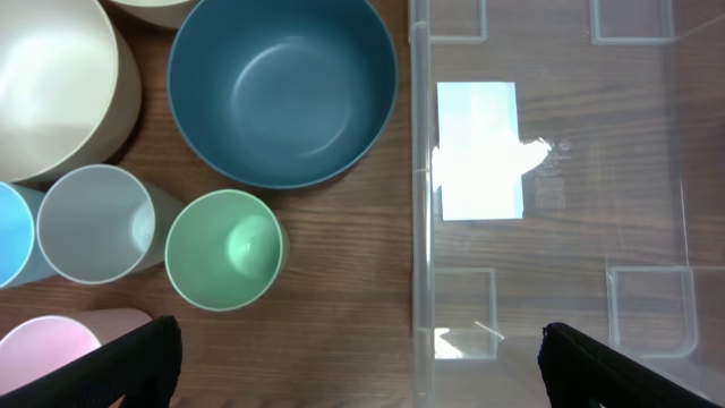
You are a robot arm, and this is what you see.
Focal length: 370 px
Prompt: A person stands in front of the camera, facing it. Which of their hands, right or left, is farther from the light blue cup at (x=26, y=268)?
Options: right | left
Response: left

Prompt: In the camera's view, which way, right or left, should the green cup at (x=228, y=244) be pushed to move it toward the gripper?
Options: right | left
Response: right

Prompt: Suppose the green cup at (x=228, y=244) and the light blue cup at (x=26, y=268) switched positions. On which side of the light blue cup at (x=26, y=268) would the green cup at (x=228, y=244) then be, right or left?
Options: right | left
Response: left

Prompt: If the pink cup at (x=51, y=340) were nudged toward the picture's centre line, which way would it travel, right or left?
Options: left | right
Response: right

